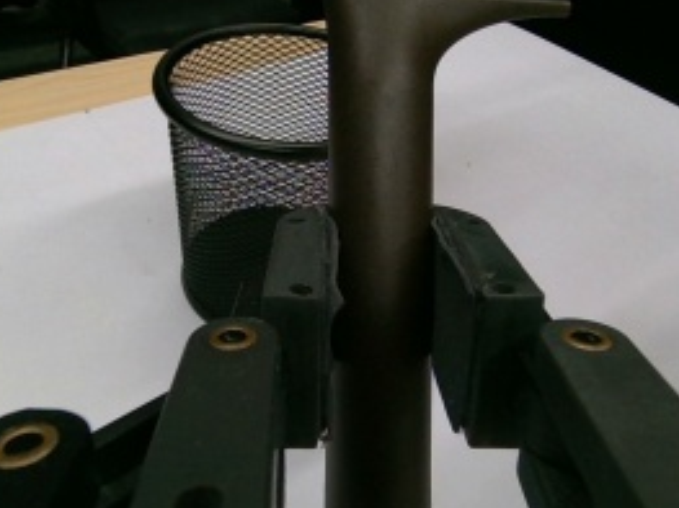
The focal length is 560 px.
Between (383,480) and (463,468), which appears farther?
(463,468)

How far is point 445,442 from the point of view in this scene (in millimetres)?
210

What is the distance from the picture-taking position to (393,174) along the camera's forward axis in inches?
3.66

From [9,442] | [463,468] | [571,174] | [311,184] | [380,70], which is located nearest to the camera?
[9,442]

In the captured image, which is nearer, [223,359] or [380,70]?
[223,359]

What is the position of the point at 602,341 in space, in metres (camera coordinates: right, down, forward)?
(0.034, 0.011, 0.073)

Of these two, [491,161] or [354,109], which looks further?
[491,161]

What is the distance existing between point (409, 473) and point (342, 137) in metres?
0.057

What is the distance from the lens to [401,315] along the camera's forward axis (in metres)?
0.096

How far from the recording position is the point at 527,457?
77mm

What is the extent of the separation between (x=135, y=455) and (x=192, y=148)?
0.414 feet

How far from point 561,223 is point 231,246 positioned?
0.200 m

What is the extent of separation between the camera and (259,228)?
19.1 centimetres

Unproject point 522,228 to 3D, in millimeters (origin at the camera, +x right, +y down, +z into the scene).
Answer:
(101, -14, 308)

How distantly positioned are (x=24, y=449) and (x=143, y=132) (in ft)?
0.974

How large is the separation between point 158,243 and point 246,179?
0.110 metres

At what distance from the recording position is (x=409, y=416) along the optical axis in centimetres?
9.5

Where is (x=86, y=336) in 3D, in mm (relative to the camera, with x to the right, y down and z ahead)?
(-102, 33, 225)

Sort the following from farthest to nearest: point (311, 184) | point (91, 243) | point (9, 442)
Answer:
point (91, 243)
point (311, 184)
point (9, 442)

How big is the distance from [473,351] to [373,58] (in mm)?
48

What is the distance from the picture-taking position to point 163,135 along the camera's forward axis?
13.08 inches

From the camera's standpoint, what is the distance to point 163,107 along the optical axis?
6.94 inches

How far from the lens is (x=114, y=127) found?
0.333 m
